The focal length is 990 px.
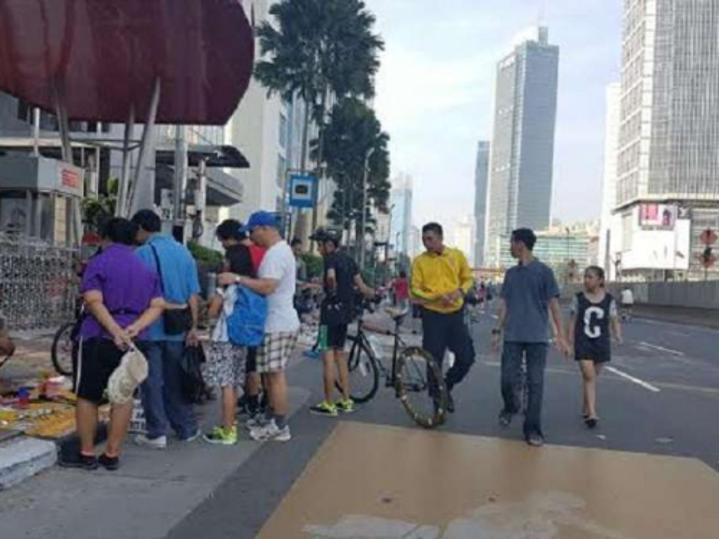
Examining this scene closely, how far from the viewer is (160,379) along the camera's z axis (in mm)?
7788

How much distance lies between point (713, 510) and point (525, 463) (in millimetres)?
1694

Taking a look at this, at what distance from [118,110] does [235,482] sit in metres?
14.4

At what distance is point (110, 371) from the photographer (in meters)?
6.89

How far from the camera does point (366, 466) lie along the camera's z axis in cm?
759

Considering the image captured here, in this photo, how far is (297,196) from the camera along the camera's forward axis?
19.7m

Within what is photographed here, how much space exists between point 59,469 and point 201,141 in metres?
44.8

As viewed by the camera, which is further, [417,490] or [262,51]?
[262,51]

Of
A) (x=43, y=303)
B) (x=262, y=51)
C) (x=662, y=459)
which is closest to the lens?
(x=662, y=459)

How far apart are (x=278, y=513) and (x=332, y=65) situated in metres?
45.9

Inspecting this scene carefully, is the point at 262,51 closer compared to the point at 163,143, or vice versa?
the point at 163,143

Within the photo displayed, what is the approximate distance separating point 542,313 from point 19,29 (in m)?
10.1

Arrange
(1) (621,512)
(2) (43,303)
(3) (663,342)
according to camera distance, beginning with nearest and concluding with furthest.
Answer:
1. (1) (621,512)
2. (2) (43,303)
3. (3) (663,342)

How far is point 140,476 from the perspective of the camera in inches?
271

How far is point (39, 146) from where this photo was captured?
35.5 metres

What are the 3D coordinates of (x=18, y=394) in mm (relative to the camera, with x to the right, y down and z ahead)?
(-3166, 1156, 9170)

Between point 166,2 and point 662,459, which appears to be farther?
point 166,2

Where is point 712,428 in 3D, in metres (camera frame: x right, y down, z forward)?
(3.67, 1.66, 10.32)

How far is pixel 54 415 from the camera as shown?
8.29 m

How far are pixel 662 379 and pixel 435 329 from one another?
7.36 m

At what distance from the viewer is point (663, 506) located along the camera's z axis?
6.63 metres

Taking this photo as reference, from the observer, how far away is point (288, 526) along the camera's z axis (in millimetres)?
5831

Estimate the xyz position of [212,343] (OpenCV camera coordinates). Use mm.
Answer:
(-1196, 604, 8051)
